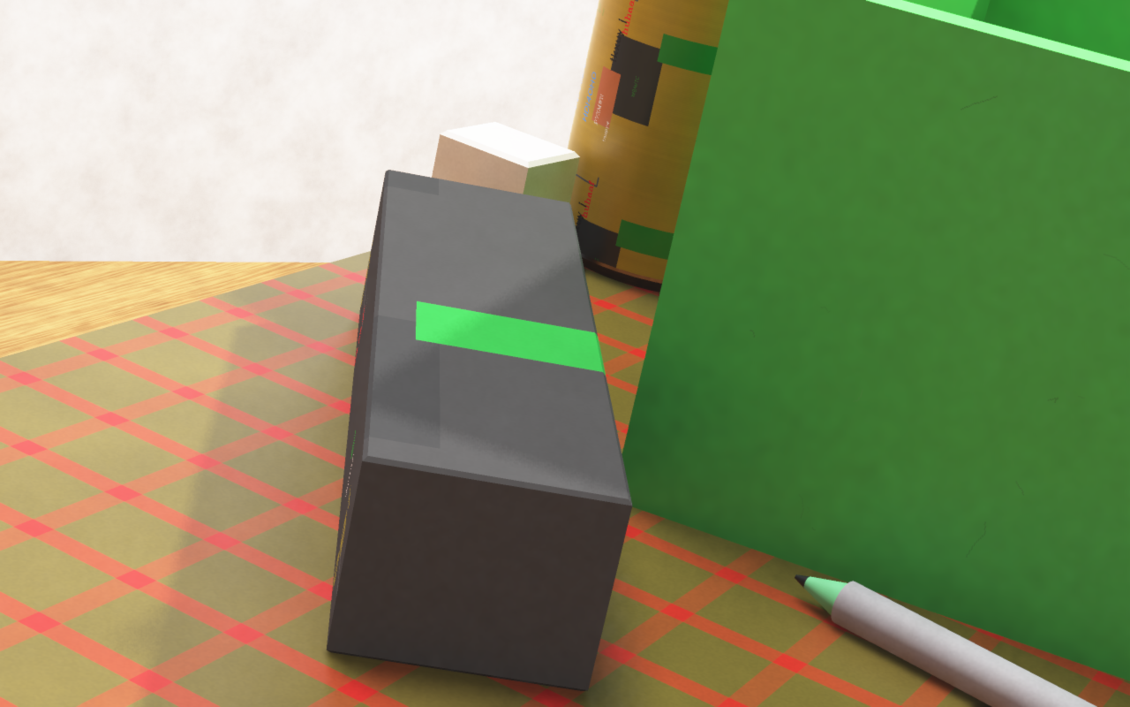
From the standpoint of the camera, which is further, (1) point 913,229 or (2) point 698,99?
(2) point 698,99

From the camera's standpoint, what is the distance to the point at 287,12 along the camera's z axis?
9.977 feet

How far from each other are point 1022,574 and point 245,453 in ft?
0.540

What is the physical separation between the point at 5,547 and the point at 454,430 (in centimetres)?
8.6

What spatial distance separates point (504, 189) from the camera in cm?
58.9

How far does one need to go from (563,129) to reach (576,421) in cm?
300.4

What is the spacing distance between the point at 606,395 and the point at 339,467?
6.9 centimetres

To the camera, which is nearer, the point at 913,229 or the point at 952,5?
the point at 913,229

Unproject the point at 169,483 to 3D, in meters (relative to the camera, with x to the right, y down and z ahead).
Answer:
(-0.080, 0.026, 0.426)

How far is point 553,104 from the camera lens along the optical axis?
3.349 m

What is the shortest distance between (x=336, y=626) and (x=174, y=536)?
0.160ft

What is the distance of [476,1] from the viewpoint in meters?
3.198

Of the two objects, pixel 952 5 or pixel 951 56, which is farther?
pixel 952 5

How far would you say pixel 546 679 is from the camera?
0.379 m

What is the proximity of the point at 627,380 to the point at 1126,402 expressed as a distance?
0.498ft

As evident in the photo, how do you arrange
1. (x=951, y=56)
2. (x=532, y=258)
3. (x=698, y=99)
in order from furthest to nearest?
(x=698, y=99), (x=532, y=258), (x=951, y=56)

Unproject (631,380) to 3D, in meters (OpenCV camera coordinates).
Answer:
(0.017, 0.007, 0.536)

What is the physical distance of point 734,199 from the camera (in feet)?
1.431

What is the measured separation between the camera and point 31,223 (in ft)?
9.729

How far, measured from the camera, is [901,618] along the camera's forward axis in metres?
0.418

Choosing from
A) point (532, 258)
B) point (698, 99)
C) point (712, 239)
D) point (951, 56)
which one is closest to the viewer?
point (951, 56)

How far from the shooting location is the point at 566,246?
499 millimetres

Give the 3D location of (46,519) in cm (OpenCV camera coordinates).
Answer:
(-9.9, 3.2, 40.1)
